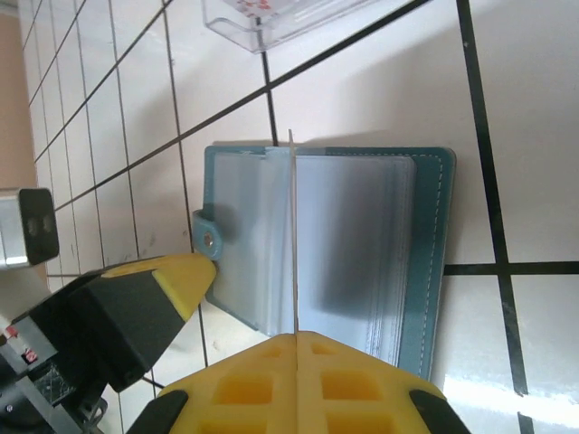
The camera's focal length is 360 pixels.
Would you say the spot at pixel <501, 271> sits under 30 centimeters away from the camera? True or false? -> True.
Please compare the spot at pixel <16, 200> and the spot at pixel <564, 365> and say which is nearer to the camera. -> The spot at pixel <564, 365> is in front.
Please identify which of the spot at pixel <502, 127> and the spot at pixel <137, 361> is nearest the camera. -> Looks like the spot at pixel <502, 127>.
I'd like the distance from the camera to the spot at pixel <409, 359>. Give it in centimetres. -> Estimated at 13 centimeters.
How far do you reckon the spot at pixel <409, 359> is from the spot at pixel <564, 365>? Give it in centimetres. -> Roughly 5 centimeters in a straight line.
